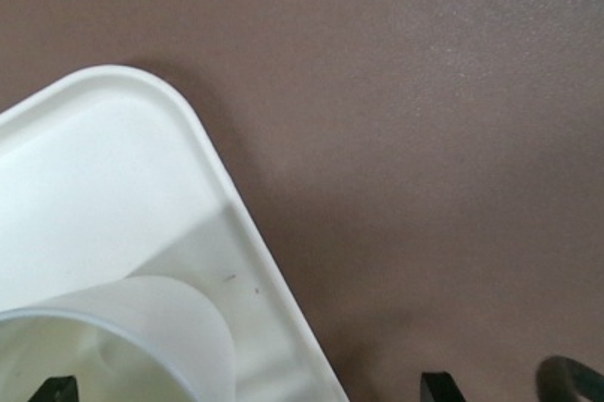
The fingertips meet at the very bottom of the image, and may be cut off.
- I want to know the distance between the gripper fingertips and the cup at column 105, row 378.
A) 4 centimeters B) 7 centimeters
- B)
